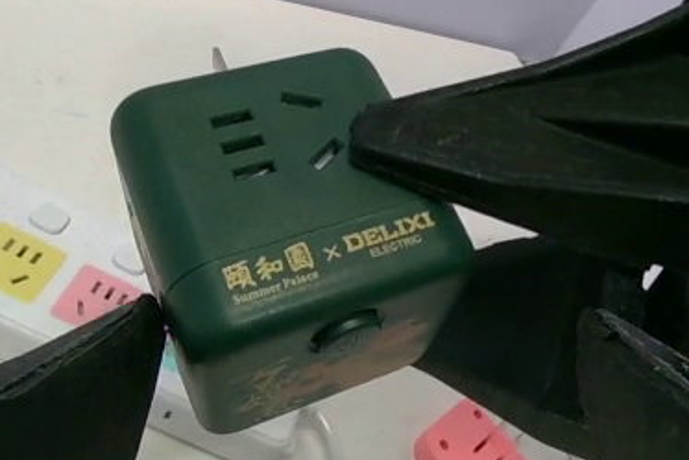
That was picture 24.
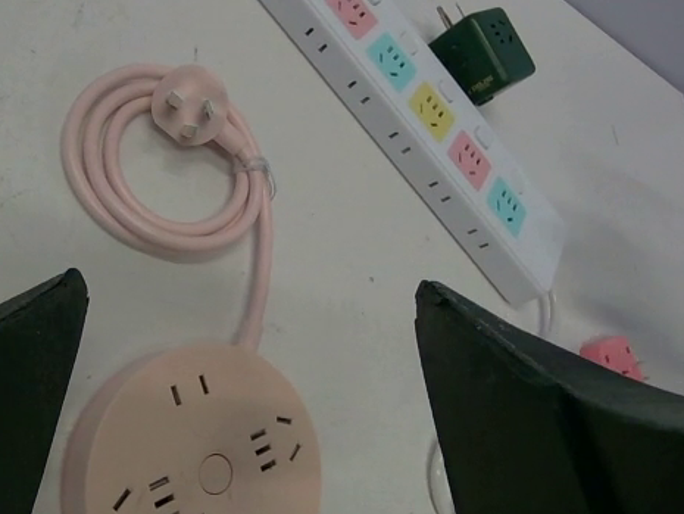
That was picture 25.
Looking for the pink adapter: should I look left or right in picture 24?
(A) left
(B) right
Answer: B
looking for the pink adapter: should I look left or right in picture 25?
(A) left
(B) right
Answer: A
